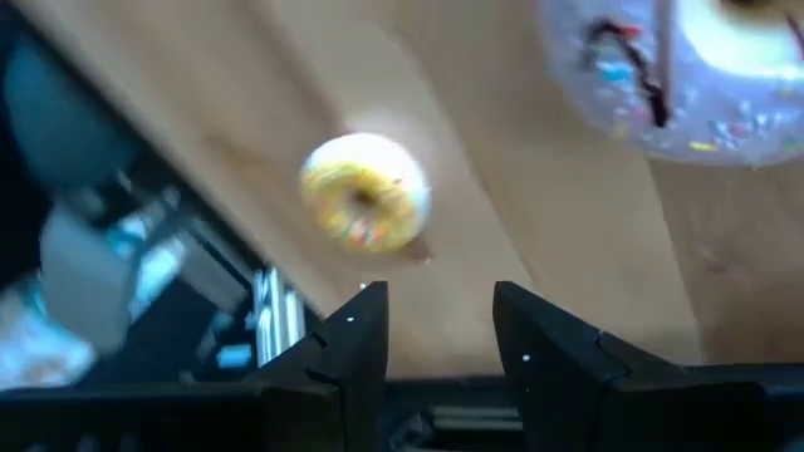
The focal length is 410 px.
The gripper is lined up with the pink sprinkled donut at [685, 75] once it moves 48 mm right and 56 mm up.
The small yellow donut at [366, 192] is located 71 mm from the end effector's fingertips.
